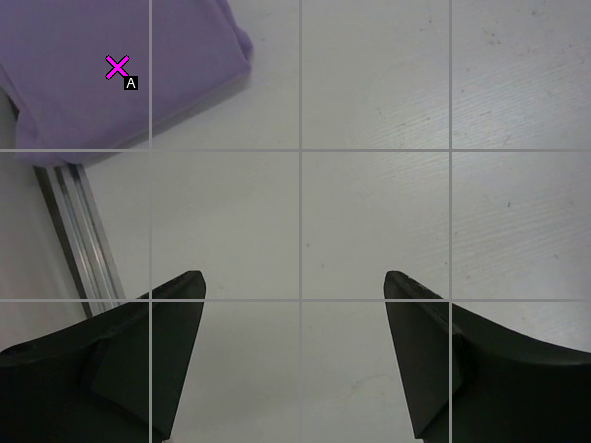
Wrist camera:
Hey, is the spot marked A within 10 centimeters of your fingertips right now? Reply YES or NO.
NO.
